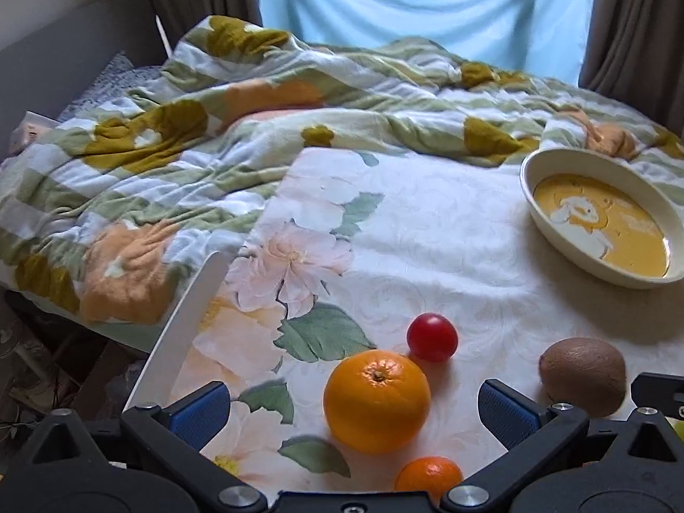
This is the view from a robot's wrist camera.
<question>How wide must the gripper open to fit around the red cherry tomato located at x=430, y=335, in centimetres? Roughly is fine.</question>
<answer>3 cm</answer>
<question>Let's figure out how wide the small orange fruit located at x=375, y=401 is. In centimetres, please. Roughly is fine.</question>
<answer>5 cm</answer>
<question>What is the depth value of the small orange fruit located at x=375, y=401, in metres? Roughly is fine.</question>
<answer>0.18 m</answer>
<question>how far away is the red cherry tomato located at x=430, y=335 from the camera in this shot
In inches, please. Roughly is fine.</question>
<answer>9 in</answer>
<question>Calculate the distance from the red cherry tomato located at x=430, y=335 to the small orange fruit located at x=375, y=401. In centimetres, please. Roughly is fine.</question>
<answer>7 cm</answer>
